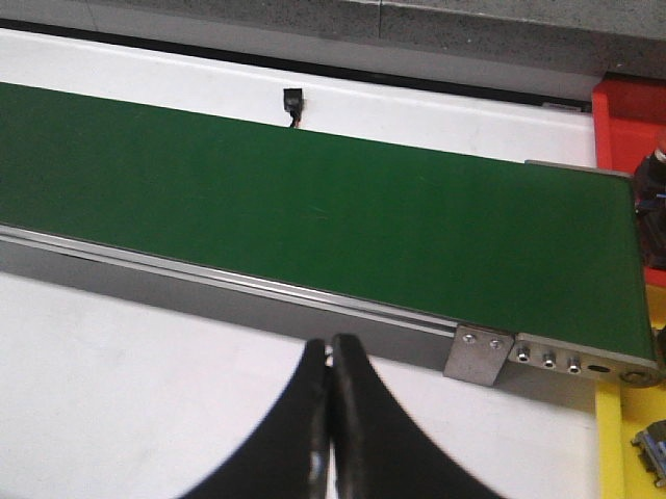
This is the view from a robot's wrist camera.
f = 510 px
The distance separating the surface at (496, 348) and the surface at (423, 322) is roughly 1.8 inches.
Measured from the camera, the surface at (423, 322) is 12.5 inches away.
Looking through the camera, the surface at (607, 314) is about 12.1 inches away.
The distance from the camera to the surface at (411, 321) comes out to 12.6 inches.
The surface at (496, 348) has a depth from the camera of 12.3 inches.
The surface at (62, 255) has a depth from the camera of 14.5 inches.
